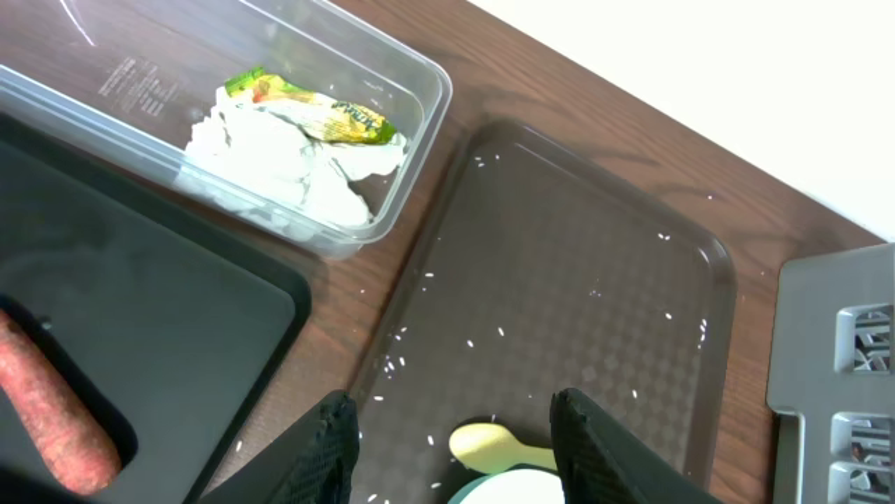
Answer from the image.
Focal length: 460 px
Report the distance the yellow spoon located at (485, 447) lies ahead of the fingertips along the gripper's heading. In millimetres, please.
164 mm
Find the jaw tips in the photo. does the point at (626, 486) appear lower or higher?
Lower
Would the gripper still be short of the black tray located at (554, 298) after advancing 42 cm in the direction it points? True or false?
False
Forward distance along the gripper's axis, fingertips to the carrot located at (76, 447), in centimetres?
9.8 cm
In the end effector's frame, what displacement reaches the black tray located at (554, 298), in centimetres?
Right by 8.7 cm, then down by 13.1 cm, then forward by 25.7 cm
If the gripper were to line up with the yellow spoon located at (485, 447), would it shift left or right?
Right
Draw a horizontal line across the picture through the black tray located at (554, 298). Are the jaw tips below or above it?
Below
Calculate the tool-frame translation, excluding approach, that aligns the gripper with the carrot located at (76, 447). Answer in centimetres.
Left by 19.9 cm, then down by 12.6 cm
